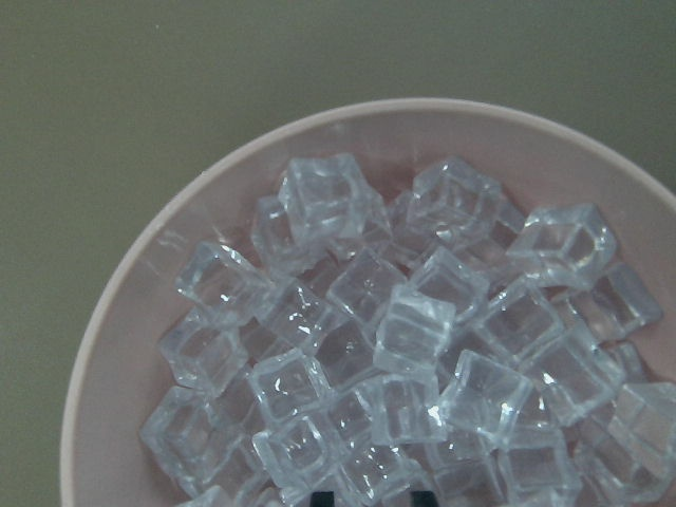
A grasp on the ice located at x=564, y=247 requires a jaw opening of about 3.1 cm.
